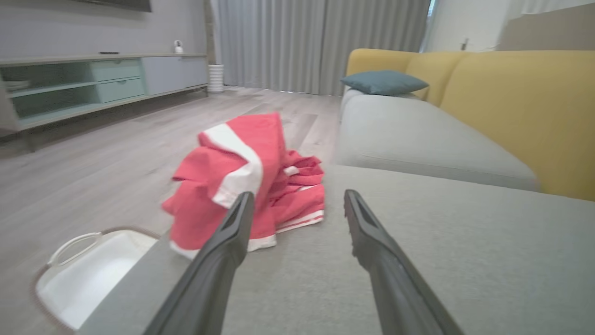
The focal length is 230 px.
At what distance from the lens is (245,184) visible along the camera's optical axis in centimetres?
23.4

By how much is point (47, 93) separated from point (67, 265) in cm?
176.3

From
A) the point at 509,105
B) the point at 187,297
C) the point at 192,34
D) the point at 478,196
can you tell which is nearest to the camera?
the point at 187,297

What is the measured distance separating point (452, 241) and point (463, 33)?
2519 millimetres

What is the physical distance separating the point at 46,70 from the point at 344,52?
3312 millimetres

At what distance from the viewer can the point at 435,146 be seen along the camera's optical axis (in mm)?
692

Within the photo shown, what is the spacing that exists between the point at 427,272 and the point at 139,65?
247.5cm

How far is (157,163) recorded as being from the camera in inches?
49.47

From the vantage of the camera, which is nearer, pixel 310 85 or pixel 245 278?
pixel 245 278

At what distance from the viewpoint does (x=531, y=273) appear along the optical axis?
24.2 cm

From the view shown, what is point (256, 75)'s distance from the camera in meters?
3.884

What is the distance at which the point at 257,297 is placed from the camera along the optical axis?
0.218 m

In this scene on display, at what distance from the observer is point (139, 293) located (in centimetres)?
22.5

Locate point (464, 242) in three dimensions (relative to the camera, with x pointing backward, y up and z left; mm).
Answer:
(-284, -97, -215)

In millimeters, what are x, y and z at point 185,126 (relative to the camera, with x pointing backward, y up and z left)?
(-1861, 329, 907)

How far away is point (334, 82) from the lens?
12.108 ft

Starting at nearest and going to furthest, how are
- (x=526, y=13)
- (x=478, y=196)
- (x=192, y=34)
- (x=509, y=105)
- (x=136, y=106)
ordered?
(x=478, y=196)
(x=509, y=105)
(x=526, y=13)
(x=136, y=106)
(x=192, y=34)

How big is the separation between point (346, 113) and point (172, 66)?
1.986 meters

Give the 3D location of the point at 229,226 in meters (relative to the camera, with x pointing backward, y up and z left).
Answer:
(-0.084, -0.022, 0.025)

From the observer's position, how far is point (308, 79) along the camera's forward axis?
12.257ft

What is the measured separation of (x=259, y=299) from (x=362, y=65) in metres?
2.901

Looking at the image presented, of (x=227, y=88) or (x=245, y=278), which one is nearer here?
(x=245, y=278)

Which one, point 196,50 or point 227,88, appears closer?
point 196,50
